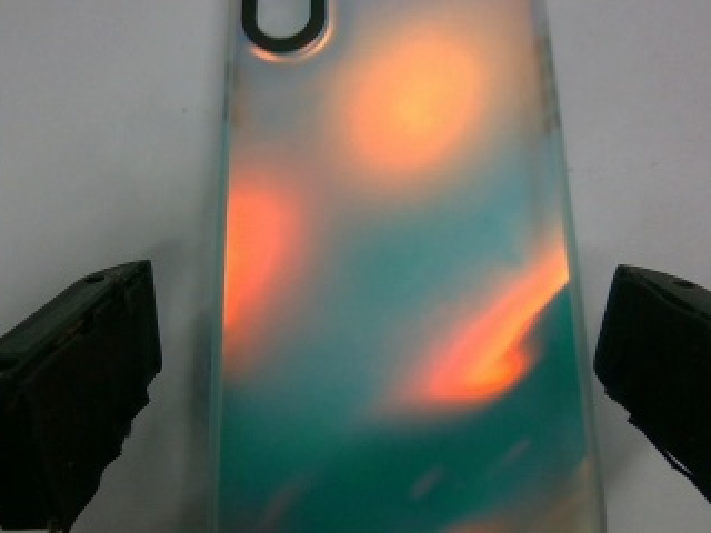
Question: How much is the distance from the case at 396,292 to point 18,27? Give it in m.
Answer: 0.12 metres.

Question: Distance, point 69,354 to point 452,165? Give it in m.
Answer: 0.08 metres.

Question: Give me the range from the camera to point 398,269. Give it in m.
Answer: 0.10 metres.

Question: Estimate the distance between the camera and the case at 396,292. Give it in m.
Answer: 0.10 metres.

Question: For this image, determine the depth of point 69,354. Give it in m.
Answer: 0.06 metres.

Question: Where along the depth axis is point 434,32, counting from the camera? Give it in m.
Answer: 0.12 metres.

Question: What depth does the camera see point 18,27 at? Give it in m.
Answer: 0.12 metres.

Question: Estimate the real-world distance between point 109,129 and point 398,269. Give it in m.
Answer: 0.08 metres.

